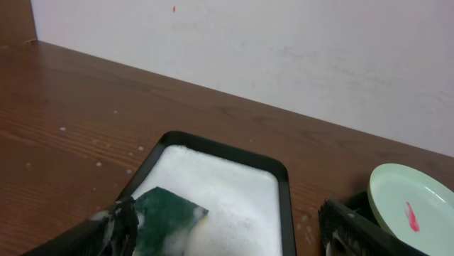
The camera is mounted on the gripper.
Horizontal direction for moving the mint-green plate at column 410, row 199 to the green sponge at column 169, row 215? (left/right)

left

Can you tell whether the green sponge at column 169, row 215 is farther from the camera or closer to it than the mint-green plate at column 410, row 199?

closer

